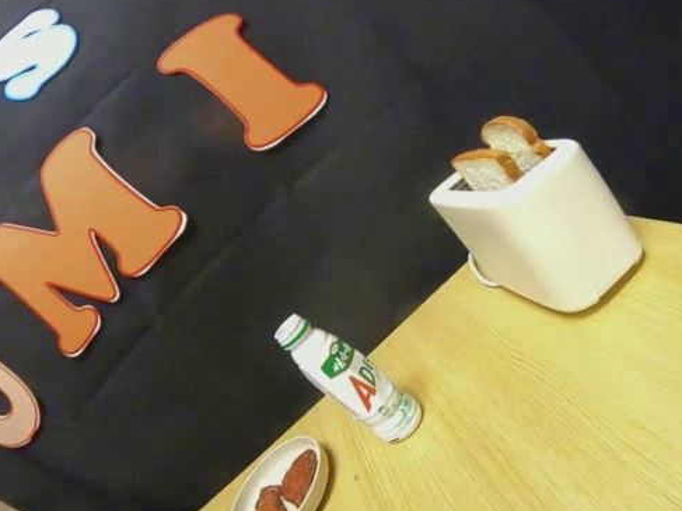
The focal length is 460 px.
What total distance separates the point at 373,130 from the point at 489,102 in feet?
0.787

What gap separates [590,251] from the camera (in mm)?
408

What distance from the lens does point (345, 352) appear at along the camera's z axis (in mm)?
461

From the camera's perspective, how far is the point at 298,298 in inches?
30.95

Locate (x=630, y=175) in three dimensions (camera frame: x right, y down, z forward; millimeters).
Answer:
(643, -243, 881)

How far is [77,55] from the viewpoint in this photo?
26.63 inches

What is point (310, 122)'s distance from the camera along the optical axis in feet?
2.526

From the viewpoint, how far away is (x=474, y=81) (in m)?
0.799

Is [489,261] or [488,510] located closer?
[488,510]

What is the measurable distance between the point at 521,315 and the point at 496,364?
0.302 ft

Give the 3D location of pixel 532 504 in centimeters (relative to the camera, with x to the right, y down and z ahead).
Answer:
(15.8, 22.6, 29.7)

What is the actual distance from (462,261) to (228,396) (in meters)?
0.520

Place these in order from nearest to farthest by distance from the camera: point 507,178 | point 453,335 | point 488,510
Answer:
point 488,510 < point 507,178 < point 453,335

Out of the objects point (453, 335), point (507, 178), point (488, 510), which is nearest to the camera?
point (488, 510)

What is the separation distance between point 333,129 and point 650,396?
0.663 metres

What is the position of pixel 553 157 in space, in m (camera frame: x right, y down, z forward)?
(0.199, -0.116, 0.399)

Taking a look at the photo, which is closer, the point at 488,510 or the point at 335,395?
the point at 488,510

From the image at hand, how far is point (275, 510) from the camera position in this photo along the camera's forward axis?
0.508 meters

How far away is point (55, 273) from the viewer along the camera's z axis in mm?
699

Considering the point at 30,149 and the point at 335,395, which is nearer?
the point at 335,395

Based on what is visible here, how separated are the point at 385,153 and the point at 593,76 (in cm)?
52.6

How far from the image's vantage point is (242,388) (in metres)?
0.783

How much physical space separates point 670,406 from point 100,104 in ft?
3.040
